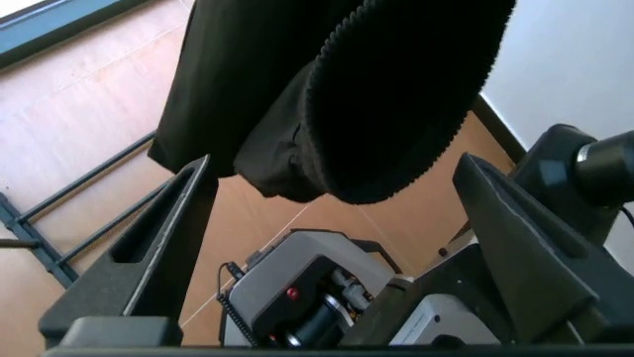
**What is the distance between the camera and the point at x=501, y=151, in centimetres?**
Close to 158.3 centimetres.

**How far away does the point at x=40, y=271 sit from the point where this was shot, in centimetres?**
The depth is 92.8 centimetres.

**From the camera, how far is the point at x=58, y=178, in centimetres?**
Looks like 99.2 centimetres.

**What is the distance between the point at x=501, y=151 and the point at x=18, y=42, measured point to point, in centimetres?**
They're about 195.9 centimetres apart.

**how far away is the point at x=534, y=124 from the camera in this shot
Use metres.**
It's about 1.401 metres away.

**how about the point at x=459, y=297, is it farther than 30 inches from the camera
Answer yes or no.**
No

